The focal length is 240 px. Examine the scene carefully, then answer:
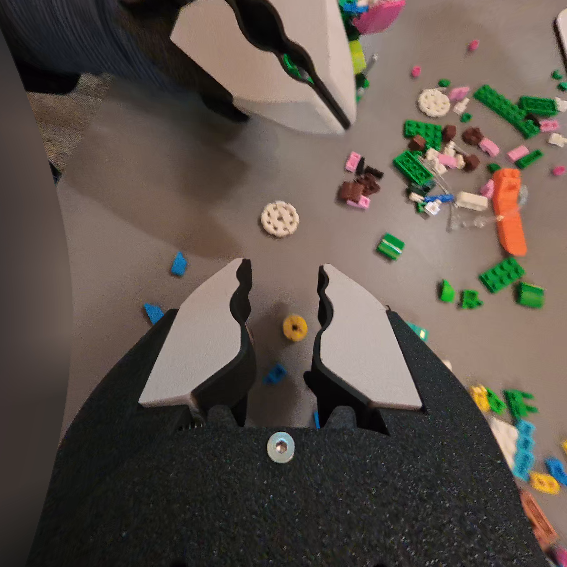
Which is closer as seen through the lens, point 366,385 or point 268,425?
point 366,385

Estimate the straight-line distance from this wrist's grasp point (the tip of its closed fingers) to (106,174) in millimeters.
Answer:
163

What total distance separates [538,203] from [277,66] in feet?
0.78

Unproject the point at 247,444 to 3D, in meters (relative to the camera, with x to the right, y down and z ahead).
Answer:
(-0.008, 0.034, 0.049)

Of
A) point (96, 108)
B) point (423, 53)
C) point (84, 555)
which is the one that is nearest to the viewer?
point (84, 555)

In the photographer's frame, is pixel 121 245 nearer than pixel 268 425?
No

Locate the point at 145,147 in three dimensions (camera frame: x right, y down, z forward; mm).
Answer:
(-112, -110, 193)

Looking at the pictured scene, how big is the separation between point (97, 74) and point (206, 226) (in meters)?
0.17

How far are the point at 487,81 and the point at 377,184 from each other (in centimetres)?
17.2

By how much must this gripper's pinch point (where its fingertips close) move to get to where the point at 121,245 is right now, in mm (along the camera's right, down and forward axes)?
(-117, -18, 29)

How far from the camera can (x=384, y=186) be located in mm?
196

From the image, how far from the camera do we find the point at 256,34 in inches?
4.77

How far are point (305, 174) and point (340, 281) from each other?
124mm

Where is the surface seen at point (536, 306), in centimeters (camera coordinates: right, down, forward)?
(18.4, 1.6, 17.3)

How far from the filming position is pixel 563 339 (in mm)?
172

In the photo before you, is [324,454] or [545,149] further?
[545,149]

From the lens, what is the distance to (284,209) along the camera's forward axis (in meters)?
0.18

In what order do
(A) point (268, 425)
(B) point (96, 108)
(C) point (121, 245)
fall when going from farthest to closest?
(B) point (96, 108)
(C) point (121, 245)
(A) point (268, 425)

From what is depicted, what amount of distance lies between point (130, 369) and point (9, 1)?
0.920 feet

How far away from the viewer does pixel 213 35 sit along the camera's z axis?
10.8cm

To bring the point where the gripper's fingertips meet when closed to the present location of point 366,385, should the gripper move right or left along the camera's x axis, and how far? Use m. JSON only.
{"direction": "right", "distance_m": 0.023}

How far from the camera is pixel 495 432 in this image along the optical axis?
15.1 centimetres

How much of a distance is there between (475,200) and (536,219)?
0.06 meters

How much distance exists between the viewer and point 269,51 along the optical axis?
0.10 metres

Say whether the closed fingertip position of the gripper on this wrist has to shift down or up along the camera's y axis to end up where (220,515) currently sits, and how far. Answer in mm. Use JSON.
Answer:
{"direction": "down", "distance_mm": 50}

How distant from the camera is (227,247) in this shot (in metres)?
0.18

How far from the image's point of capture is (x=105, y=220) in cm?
17.6
